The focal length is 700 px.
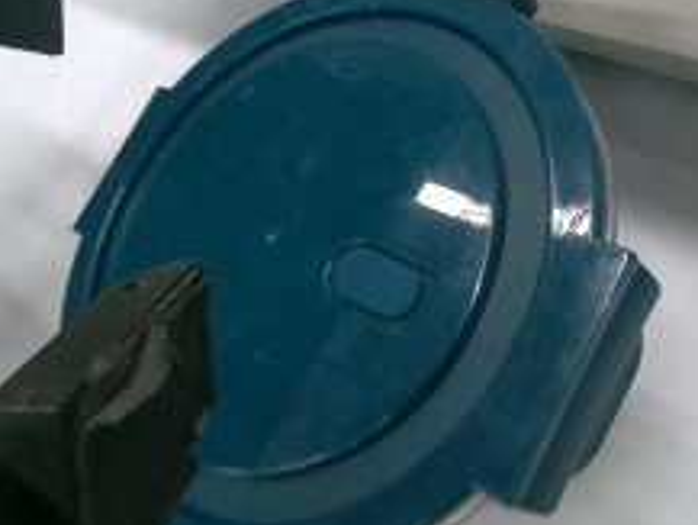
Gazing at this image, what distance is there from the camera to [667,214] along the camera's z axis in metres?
0.188

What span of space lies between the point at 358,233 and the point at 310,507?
0.186 feet

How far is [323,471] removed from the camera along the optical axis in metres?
0.137

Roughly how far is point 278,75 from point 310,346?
0.252ft

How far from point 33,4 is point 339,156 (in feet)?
0.414

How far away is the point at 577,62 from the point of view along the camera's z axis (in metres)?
0.220

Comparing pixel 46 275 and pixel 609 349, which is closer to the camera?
pixel 609 349

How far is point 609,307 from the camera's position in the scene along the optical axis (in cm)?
11.9

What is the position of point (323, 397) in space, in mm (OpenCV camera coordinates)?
(-5, 27, 142)

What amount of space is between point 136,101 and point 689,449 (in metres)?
0.280

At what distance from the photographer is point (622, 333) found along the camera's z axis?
4.83 inches

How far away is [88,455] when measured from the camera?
0.222 feet

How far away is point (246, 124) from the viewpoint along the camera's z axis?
0.185 meters

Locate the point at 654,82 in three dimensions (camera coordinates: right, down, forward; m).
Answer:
(0.093, -0.055, 0.203)

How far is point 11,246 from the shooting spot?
0.347 m

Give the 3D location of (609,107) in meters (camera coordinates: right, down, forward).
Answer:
(0.081, -0.048, 0.209)

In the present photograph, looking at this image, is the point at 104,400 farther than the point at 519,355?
No

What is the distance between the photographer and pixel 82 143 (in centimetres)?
34.9

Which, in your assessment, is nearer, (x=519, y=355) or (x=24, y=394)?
(x=24, y=394)

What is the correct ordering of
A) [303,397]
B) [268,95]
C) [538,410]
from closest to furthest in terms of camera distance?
1. [538,410]
2. [303,397]
3. [268,95]

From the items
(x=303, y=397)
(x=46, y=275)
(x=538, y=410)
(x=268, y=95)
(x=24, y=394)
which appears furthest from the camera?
(x=46, y=275)

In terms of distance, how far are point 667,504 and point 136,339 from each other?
0.141m

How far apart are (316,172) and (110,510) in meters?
0.106
